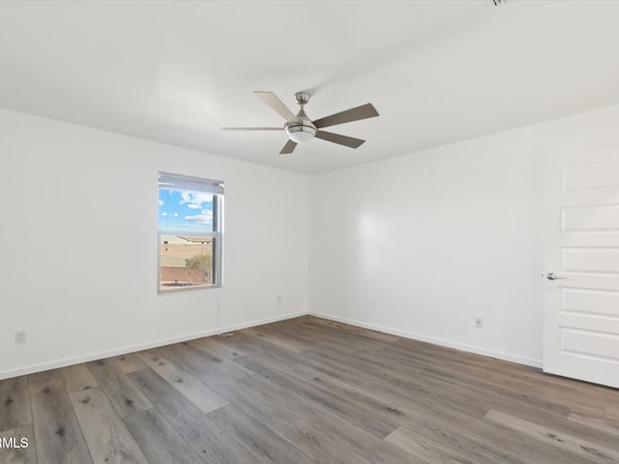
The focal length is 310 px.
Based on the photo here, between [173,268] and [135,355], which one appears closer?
[135,355]

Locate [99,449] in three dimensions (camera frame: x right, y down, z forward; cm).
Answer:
(-129, 134, 188)

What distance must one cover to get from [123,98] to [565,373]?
15.5 ft

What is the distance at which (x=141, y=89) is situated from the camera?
2516mm

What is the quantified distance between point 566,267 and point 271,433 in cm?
306

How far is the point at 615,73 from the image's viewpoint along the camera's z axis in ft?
7.92

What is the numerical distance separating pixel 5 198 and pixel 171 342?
7.56 ft

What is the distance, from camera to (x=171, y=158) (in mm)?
3962

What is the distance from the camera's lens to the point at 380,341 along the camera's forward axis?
163 inches

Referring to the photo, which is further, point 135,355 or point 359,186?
point 359,186

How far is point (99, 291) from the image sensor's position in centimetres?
337

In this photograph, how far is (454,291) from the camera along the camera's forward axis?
155 inches

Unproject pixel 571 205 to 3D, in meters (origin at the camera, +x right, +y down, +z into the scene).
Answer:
(2.49, -0.25, 3.08)

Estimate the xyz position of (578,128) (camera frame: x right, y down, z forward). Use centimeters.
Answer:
(261, -101, 316)

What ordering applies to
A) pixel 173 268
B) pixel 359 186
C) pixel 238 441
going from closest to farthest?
pixel 238 441 < pixel 173 268 < pixel 359 186

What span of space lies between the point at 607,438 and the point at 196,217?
14.5 ft

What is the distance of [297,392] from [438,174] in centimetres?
311

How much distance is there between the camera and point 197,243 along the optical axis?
436 cm

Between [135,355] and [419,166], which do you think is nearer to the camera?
[135,355]

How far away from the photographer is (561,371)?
3050mm

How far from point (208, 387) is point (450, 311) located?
2927mm

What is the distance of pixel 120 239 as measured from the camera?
3.54m

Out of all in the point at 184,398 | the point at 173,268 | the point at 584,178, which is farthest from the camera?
the point at 173,268
